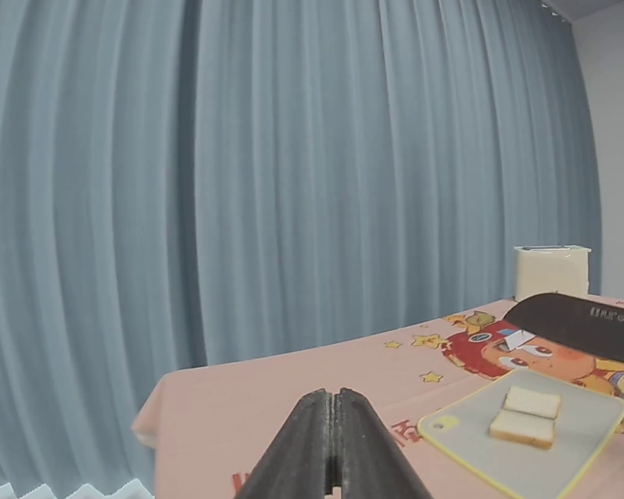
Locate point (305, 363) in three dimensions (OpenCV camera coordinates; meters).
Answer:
(-0.013, 0.219, 0.591)

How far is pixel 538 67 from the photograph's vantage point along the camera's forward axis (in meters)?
1.764

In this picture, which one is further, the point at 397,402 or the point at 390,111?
the point at 390,111

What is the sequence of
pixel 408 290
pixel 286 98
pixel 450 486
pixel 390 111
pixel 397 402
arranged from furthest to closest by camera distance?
pixel 408 290 > pixel 390 111 > pixel 286 98 > pixel 397 402 > pixel 450 486

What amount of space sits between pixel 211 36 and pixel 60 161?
667mm

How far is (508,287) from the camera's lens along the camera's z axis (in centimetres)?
168.4

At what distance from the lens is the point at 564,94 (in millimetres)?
1917

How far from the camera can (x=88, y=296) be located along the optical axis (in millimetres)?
914

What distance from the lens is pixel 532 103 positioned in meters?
1.727

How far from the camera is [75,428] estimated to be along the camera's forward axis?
0.914 meters

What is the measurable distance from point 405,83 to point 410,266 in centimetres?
85.3

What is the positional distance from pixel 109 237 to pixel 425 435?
99.2cm

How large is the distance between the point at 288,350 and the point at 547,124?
2.252m

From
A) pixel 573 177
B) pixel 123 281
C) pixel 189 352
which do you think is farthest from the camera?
pixel 573 177

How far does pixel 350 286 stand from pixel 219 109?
0.843 metres

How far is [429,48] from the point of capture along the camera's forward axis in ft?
4.455

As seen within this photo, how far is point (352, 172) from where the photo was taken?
122.9cm

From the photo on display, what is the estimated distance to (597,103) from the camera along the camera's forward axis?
2.025m

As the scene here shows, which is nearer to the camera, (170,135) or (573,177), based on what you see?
(170,135)

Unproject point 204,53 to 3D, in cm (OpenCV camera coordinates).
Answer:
(-37.5, -67.0, 94.7)

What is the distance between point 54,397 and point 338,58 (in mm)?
1717

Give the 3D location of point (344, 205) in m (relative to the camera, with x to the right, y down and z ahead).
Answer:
(0.130, -0.175, 1.255)

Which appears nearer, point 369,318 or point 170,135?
point 170,135
